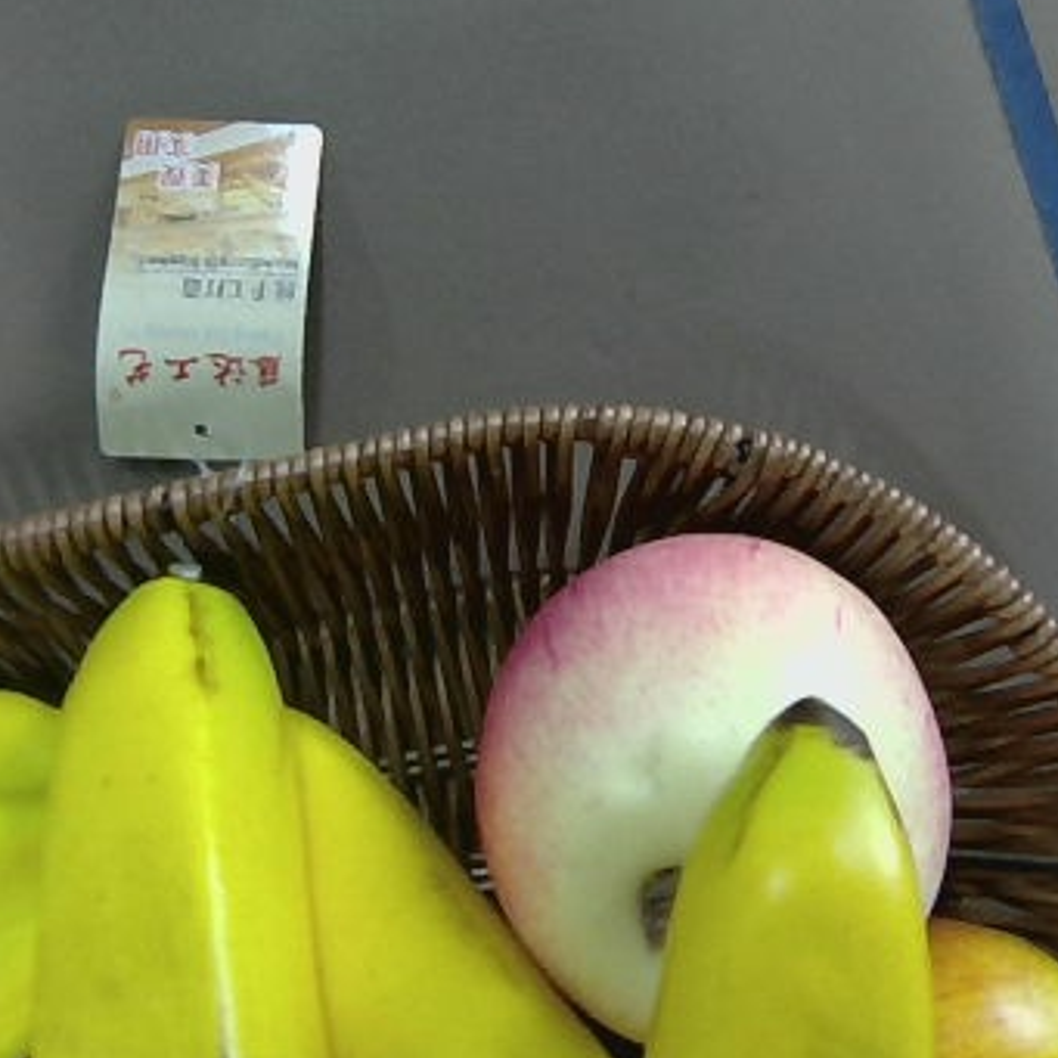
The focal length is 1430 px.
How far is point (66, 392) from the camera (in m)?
0.30
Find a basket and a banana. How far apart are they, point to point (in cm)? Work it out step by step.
Basket: at (389, 563), depth ≈ 28.5 cm
Banana: at (795, 966), depth ≈ 18.6 cm
Offset in the image plane ≈ 7.5 cm
Depth offset = 28.5 − 18.6 = 9.9 cm
Distance = √(offset in the image plane² + depth offset²) = √(7.5² + 9.9²) = 12.4 cm
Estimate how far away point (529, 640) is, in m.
0.25
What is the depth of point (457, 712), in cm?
29.4
